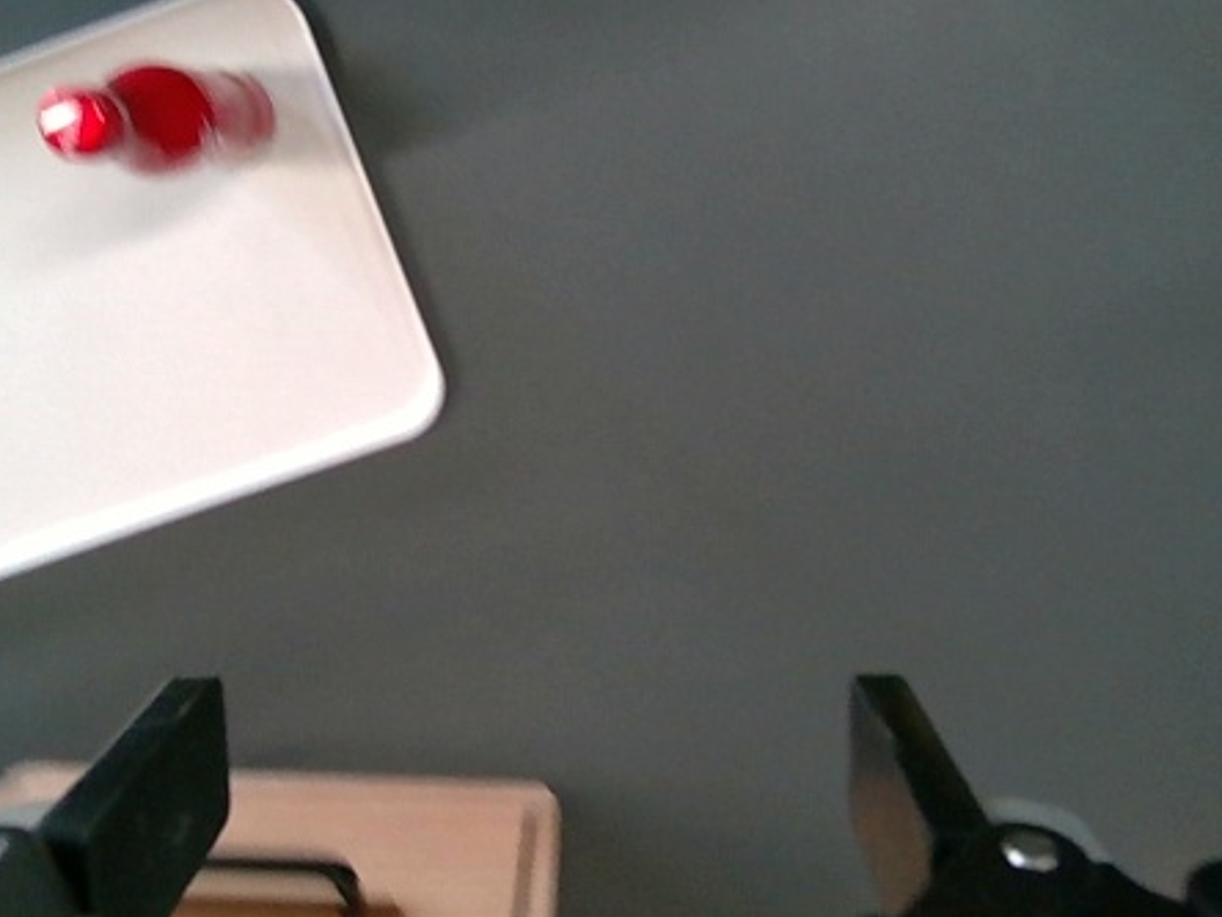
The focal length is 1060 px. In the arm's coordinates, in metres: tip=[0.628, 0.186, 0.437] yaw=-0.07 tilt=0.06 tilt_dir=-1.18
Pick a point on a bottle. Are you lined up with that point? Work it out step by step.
Bottle: pixel (161, 117)
Spot straight below the gripper: (556, 281)
Gap right in the image: about -0.158 m
Gap up in the image: about 0.092 m
Image right, in the arm's axes = (cos(yaw), sin(yaw)) = (cos(-0.07), sin(-0.07)) = (0.998, -0.070)
Image up, in the arm's axes = (-sin(yaw), cos(yaw)) = (0.070, 0.998)
Move = gap right * image right + gap up * image up = -0.158 * (0.998, -0.070) + 0.092 * (0.070, 0.998) = (-0.151, 0.103) m
Target = tip + move = (0.628, 0.186) + (-0.151, 0.103) = (0.477, 0.289) m
Length of the move = sqrt((-0.151)^2 + 0.103^2) = 0.183 m
Lined up (within 0.02 m)? 0.183 >= 0.02, so no
